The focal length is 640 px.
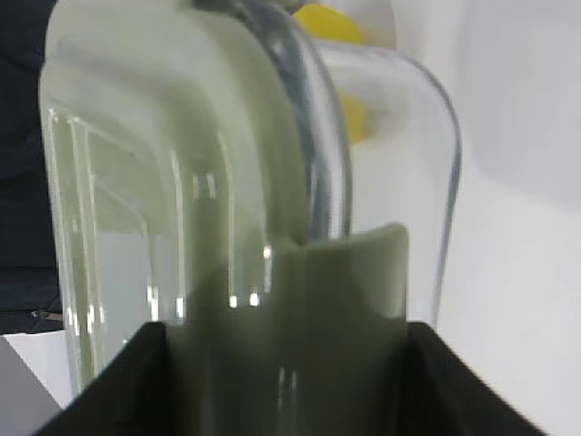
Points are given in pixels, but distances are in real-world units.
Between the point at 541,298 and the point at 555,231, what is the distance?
0.025 metres

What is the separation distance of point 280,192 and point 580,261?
0.173m

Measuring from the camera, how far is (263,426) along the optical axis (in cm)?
9.3

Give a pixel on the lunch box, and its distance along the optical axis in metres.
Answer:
[246, 269], 0.088 metres

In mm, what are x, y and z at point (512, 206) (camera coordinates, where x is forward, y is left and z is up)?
(243, -84, 4)

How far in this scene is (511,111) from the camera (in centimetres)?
24.4

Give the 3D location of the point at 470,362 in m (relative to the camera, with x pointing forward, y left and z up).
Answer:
(0.259, -0.073, -0.058)

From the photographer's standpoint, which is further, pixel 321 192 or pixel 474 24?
pixel 474 24

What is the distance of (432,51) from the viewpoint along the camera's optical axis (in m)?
0.274

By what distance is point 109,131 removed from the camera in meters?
0.114

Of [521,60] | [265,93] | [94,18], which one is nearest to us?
[265,93]

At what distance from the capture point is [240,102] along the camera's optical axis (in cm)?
8.4

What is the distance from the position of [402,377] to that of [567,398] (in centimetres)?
15.1

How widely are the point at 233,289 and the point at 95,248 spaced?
0.197 ft

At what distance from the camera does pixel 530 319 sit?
0.237 metres

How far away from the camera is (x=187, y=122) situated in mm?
90

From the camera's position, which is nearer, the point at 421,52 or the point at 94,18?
the point at 94,18

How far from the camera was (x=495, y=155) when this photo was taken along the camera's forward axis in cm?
24.9
